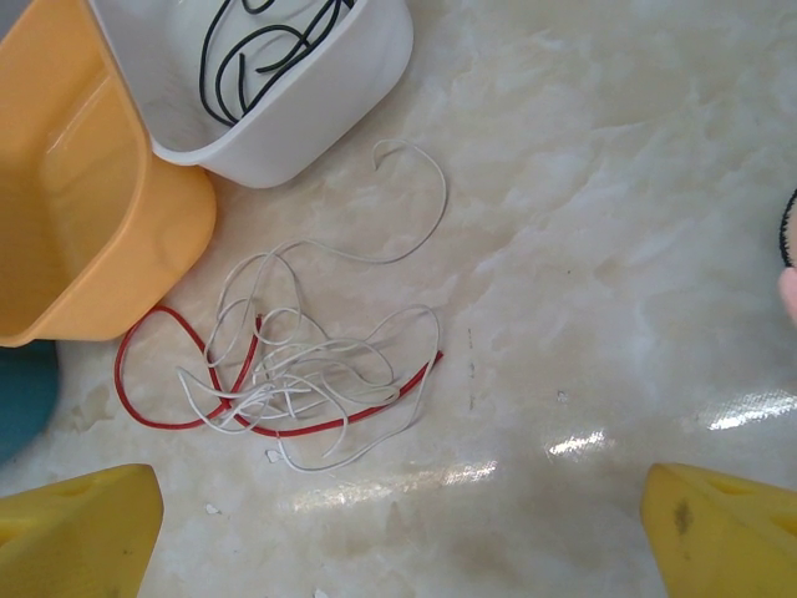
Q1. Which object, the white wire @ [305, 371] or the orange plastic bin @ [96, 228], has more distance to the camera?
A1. The orange plastic bin is the more distant one.

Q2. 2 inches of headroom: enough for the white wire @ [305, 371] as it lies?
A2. yes

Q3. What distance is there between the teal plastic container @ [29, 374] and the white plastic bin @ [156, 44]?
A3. I'd say 9.8 inches.

